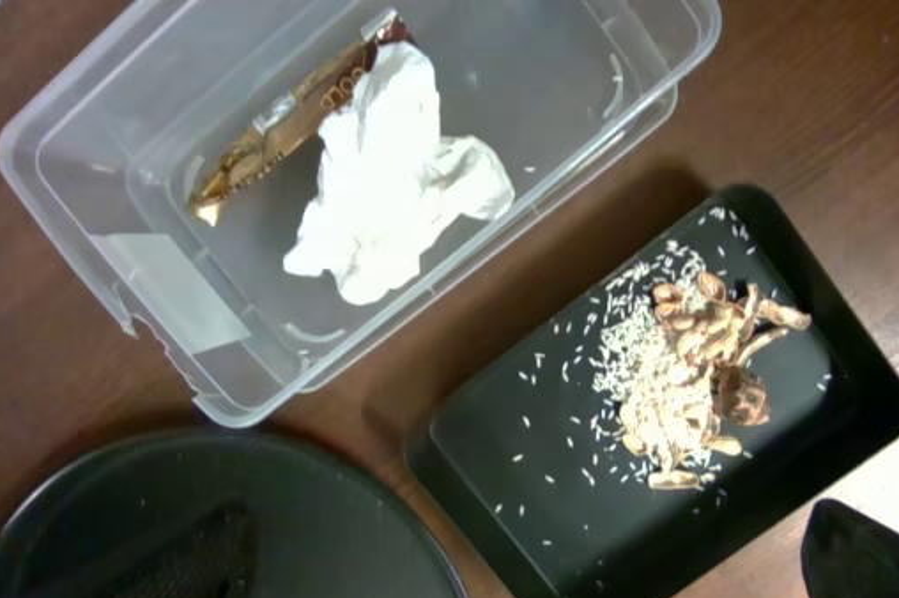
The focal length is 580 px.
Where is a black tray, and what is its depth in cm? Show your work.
Position in the image: (639, 538)
Opposite edges: (478, 549), (838, 292)
Size in pixels = sqrt((838 - 478)^2 + (549 - 292)^2) = 442 px
Actual size ≈ 28.6 cm
Depth = focal length * actual size / size in pixels = 580 * 28.6 / 442 = 37.5 cm
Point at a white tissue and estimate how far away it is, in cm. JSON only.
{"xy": [407, 177], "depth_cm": 33.3}
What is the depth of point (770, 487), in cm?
38.0
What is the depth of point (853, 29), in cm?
36.1
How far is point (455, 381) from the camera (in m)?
0.387
